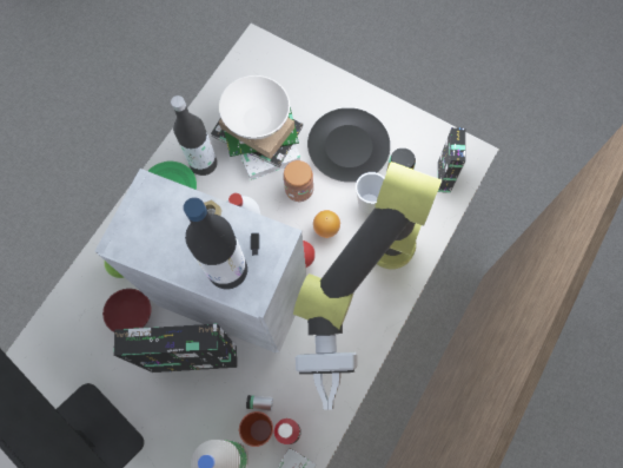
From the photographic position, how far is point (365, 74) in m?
2.870

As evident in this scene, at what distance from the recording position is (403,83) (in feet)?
9.352

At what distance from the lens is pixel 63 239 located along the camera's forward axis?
2.600 meters

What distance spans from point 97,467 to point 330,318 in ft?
1.939

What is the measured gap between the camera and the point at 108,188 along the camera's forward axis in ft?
8.801

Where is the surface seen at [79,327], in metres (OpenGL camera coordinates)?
(-0.587, -0.237, -1.507)

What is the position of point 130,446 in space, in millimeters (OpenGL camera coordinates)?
(-433, -507, -1391)

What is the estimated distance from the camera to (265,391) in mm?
1438

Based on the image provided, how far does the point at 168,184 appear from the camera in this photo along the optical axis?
1182 mm

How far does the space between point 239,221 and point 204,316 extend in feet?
1.042

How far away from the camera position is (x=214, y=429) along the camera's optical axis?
1.409 meters

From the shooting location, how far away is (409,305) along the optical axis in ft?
4.945

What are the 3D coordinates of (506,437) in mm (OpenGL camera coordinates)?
(326, -339, -933)

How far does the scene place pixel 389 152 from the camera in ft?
5.410

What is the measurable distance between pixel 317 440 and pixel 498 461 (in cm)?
57.2
